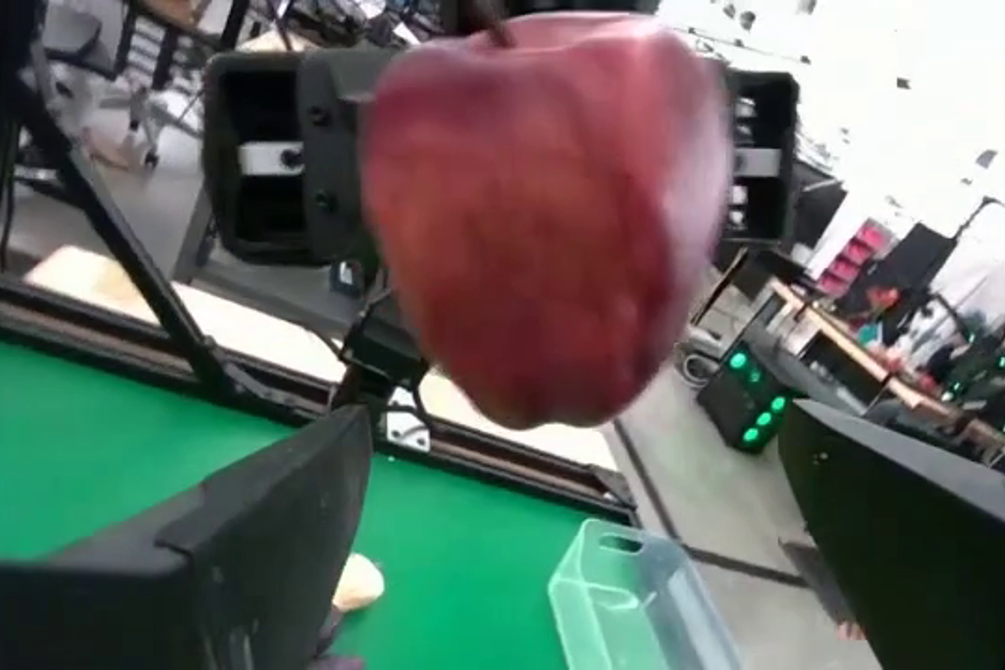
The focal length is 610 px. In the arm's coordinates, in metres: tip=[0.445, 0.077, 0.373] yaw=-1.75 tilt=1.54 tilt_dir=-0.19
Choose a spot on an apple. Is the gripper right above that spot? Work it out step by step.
Apple: pixel (538, 207)
Spot straight below the gripper: below the image
Error right in the image ≈ -0.025 m
Error up in the image ≈ -0.007 m (as if seen from straight overhead; perspective puts the point's pixel above the landing spot)
Image right, in the arm's axes = (cos(yaw), sin(yaw)) = (cos(-1.75), sin(-1.75)) = (-0.178, -0.984)
Image up, in the arm's axes = (-sin(yaw), cos(yaw)) = (0.984, -0.178)
Move = error right × image right + error up × image up = -0.025 × (-0.178, -0.984) + (-0.007) × (0.984, -0.178) = (-0.002, 0.026) m
Target = tip + move = (0.445, 0.077) + (-0.002, 0.026) = (0.443, 0.103) m
Length of the move = √((-0.002)² + 0.026²) = 0.026 m
Lined up (within 0.02 m)? 0.026 ≥ 0.02, so no
